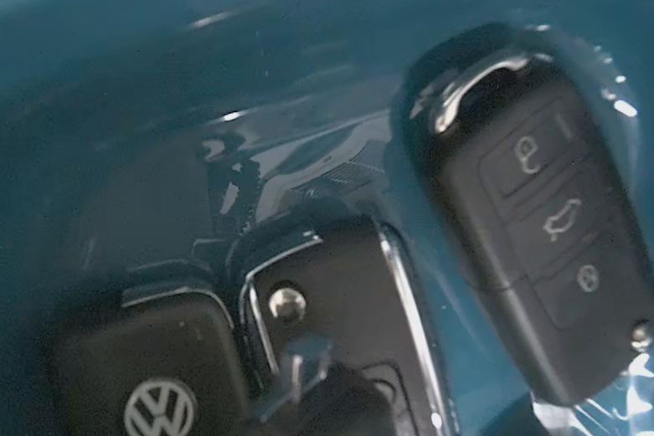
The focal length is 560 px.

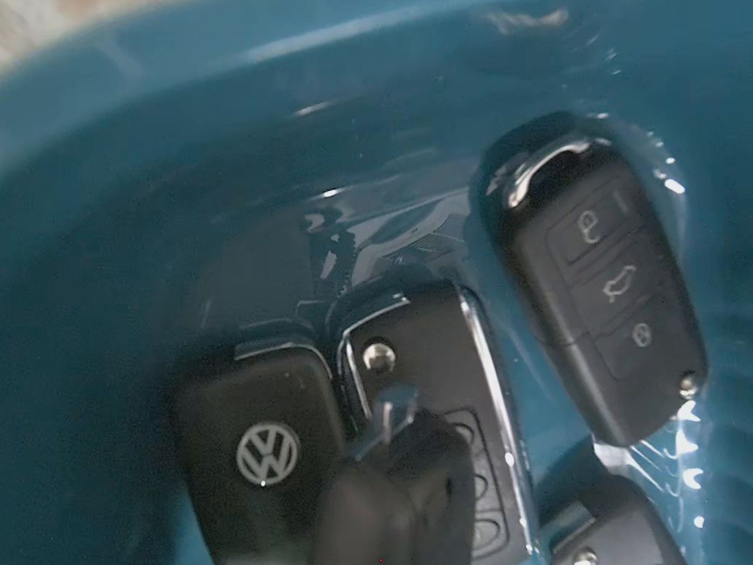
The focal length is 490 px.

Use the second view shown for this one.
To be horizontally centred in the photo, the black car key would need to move left.
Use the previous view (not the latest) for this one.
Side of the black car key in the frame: right.
